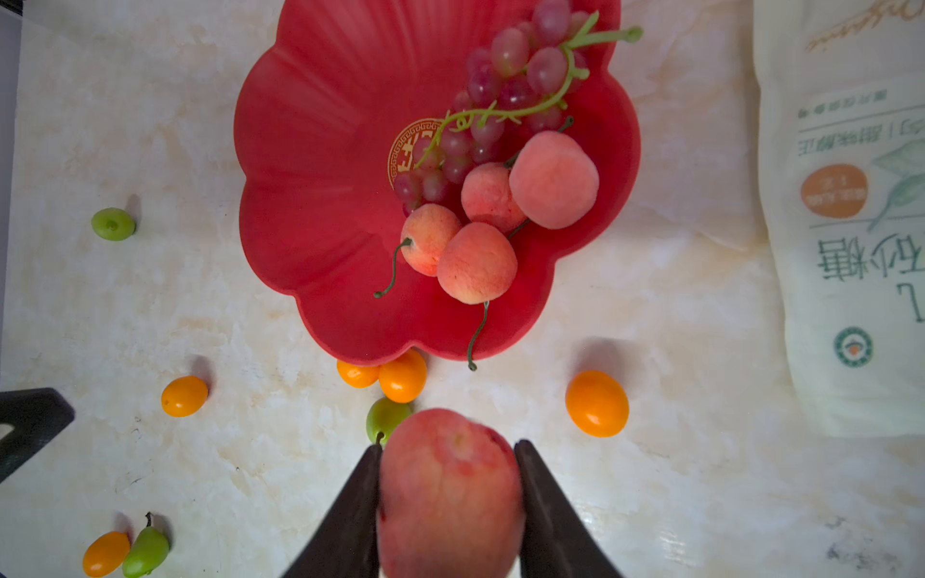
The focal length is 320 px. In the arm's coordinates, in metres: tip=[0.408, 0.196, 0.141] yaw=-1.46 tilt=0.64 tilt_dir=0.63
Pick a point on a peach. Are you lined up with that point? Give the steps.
Peach: pixel (451, 516)
Spot straight below the gripper: (446, 459)
Gap right in the image ≈ 0.009 m
Gap up in the image ≈ -0.001 m
Image right, in the arm's axes = (cos(yaw), sin(yaw)) = (cos(-1.46), sin(-1.46)) = (0.111, -0.994)
Image up, in the arm's axes = (-sin(yaw), cos(yaw)) = (0.994, 0.111)
Move = gap right × image right + gap up × image up = 0.009 × (0.111, -0.994) + (-0.001) × (0.994, 0.111) = (0.000, -0.009) m
Target = tip + move = (0.408, 0.196) + (0.000, -0.009) = (0.408, 0.187) m
Distance to move = √(0.000² + (-0.009)²) = 0.009 m
Lined up (within 0.02 m)? 0.009 < 0.02, so yes
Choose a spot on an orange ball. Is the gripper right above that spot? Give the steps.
Orange ball: pixel (595, 396)
Spot straight below the gripper: (446, 459)
Gap right in the image ≈ 0.048 m
Gap up in the image ≈ -0.005 m (measured parallel to the ground, though from here the point appears above the landing spot)
Image right, in the arm's axes = (cos(yaw), sin(yaw)) = (cos(-1.46), sin(-1.46)) = (0.111, -0.994)
Image up, in the arm's axes = (-sin(yaw), cos(yaw)) = (0.994, 0.111)
Move = gap right × image right + gap up × image up = 0.048 × (0.111, -0.994) + (-0.005) × (0.994, 0.111) = (0.000, -0.048) m
Target = tip + move = (0.408, 0.196) + (0.000, -0.048) = (0.408, 0.148) m
Distance to move = √(0.000² + (-0.048)²) = 0.048 m
Lined up (within 0.02 m)? 0.048 ≥ 0.02, so no
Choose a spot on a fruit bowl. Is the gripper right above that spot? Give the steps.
Fruit bowl: pixel (354, 83)
Spot straight below the gripper: (446, 459)
Gap right in the image ≈ -0.110 m
Gap up in the image ≈ 0.194 m
Image right, in the arm's axes = (cos(yaw), sin(yaw)) = (cos(-1.46), sin(-1.46)) = (0.111, -0.994)
Image up, in the arm's axes = (-sin(yaw), cos(yaw)) = (0.994, 0.111)
Move = gap right × image right + gap up × image up = -0.110 × (0.111, -0.994) + 0.194 × (0.994, 0.111) = (0.181, 0.131) m
Target = tip + move = (0.408, 0.196) + (0.181, 0.131) = (0.589, 0.327) m
Distance to move = √(0.181² + 0.131²) = 0.223 m
Lined up (within 0.02 m)? 0.223 ≥ 0.02, so no
